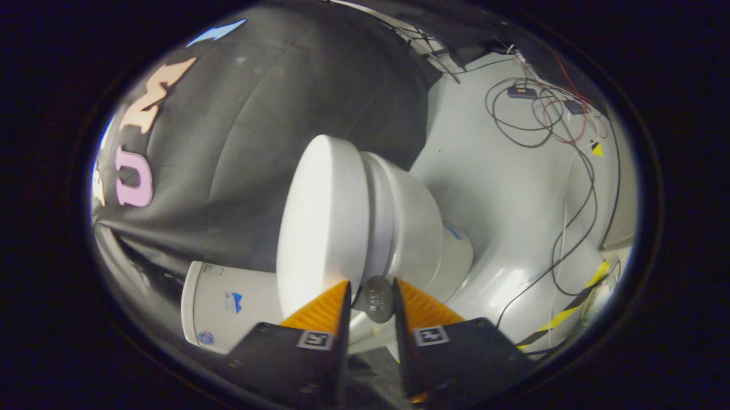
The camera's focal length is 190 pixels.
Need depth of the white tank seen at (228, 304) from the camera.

approx. 0.310 meters

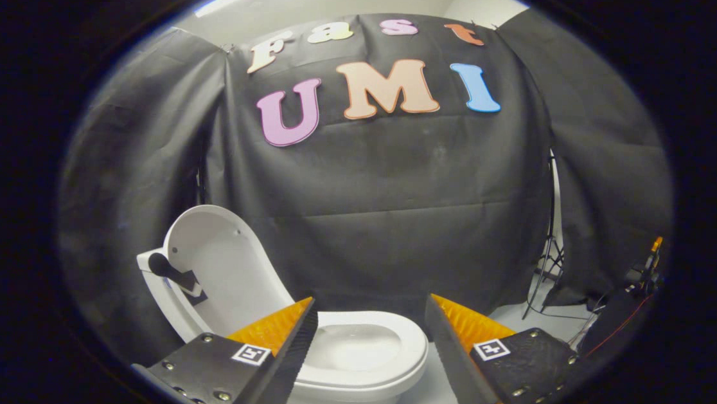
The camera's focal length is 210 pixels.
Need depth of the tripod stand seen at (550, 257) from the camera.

approx. 0.702 meters

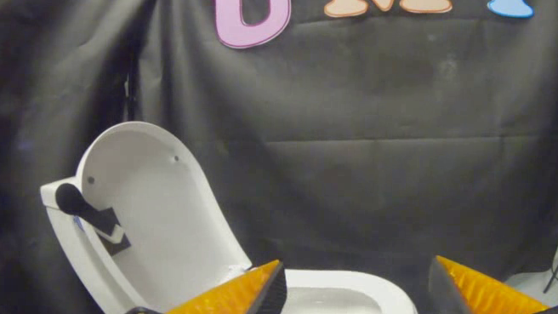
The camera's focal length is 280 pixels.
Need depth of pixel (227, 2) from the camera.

approx. 0.818 meters

